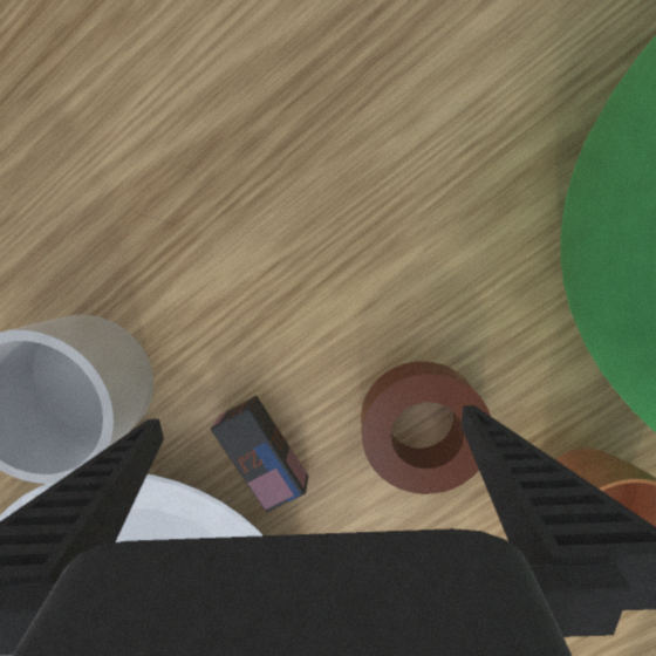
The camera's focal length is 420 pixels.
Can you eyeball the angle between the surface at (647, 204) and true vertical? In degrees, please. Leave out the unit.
0
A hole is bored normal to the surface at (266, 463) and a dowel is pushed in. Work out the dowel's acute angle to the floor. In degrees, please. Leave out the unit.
90
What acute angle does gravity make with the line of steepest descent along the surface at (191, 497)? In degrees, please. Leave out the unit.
59
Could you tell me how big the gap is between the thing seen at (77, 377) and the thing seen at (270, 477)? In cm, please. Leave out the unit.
3
